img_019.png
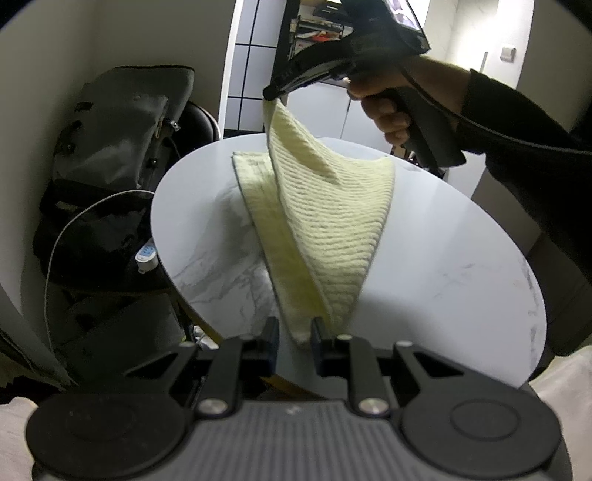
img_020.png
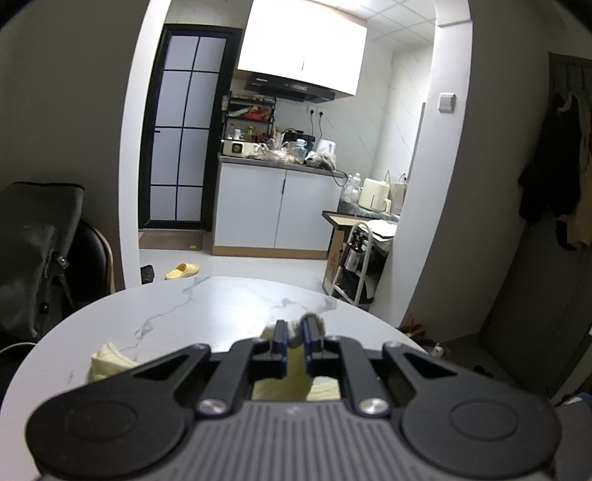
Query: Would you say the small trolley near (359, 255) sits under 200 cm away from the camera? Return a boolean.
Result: true
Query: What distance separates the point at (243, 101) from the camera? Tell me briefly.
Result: Close to 198.5 cm.
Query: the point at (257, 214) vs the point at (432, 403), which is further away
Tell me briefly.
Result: That's the point at (257, 214).
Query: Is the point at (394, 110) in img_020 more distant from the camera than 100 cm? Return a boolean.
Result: true
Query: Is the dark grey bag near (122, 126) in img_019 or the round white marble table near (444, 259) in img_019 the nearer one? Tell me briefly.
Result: The round white marble table is nearer.
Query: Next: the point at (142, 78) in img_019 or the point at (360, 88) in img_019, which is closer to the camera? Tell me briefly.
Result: Should be the point at (360, 88) in img_019.
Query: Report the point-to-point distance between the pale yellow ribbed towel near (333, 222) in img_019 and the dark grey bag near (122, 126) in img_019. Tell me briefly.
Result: I get 59.9 cm.
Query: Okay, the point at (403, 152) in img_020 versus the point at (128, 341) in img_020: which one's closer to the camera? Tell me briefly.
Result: The point at (128, 341) in img_020 is the nearer one.
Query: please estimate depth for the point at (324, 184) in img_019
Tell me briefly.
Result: Around 31.4 cm.
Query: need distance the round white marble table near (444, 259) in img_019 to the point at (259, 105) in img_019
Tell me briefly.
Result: Best guess: 252.0 cm.
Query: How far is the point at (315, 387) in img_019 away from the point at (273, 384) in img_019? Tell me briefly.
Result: roughly 2.5 cm
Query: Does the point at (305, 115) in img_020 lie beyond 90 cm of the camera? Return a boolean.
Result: true
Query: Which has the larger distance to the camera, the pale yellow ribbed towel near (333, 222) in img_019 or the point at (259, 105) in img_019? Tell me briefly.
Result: The point at (259, 105) in img_019 is more distant.
